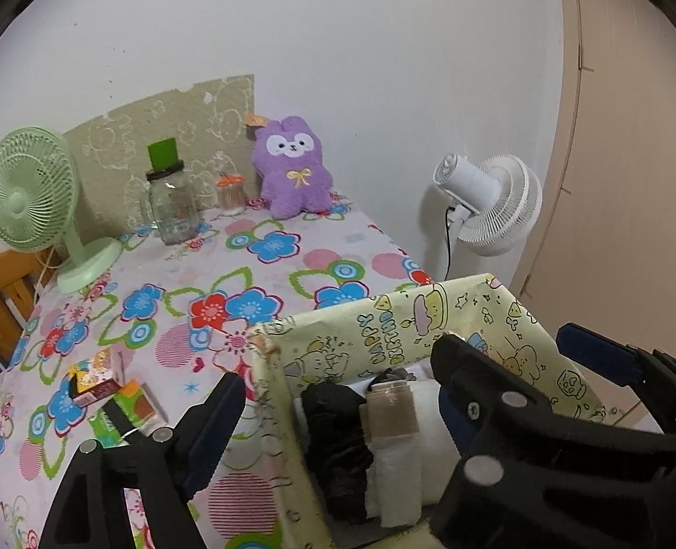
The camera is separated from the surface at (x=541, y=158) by 86 cm.
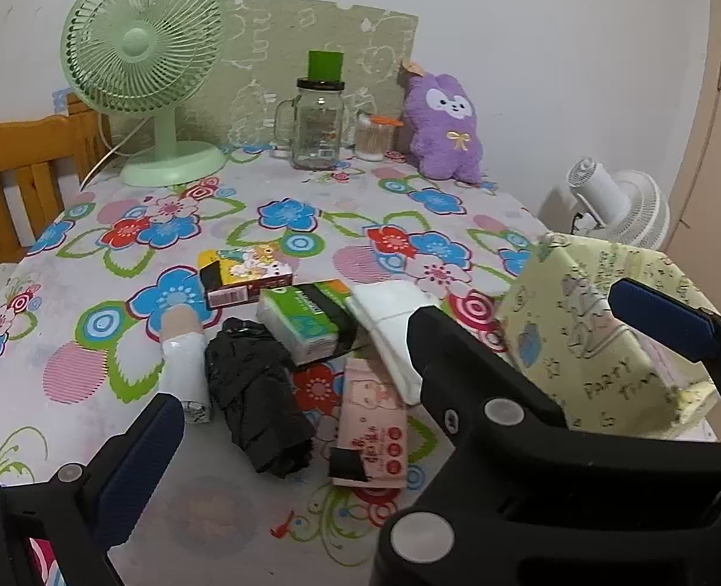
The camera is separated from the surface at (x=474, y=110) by 59 cm.
